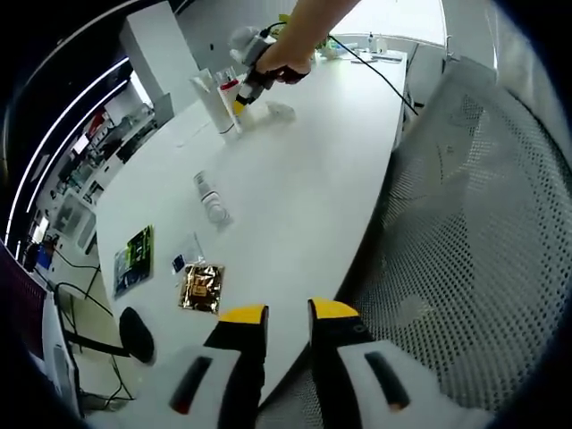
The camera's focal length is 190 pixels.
need distance point column 374, row 296 to point column 269, row 239
Measure in m. Just the number.
0.141
Pick the farther one: point column 340, row 316 or point column 177, row 259.
point column 177, row 259
What's the z-distance of point column 376, row 210 from the camera (m)? Just the number.
0.220
From the camera, how far is point column 347, row 90 (m)? Just the number.
0.461
